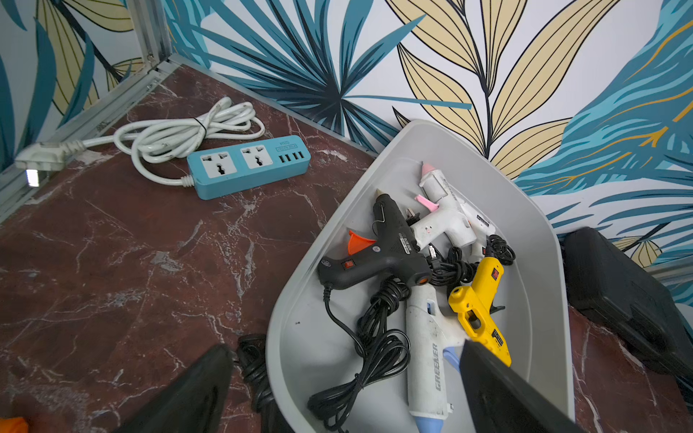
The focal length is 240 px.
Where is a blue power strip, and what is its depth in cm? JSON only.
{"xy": [232, 169], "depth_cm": 31.2}
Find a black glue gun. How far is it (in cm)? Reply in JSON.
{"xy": [393, 256], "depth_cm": 31.1}
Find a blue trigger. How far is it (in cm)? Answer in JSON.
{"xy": [448, 352], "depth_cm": 31.3}
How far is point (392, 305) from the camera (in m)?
0.30
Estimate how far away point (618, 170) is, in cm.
44.7
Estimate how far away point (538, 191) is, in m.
0.52
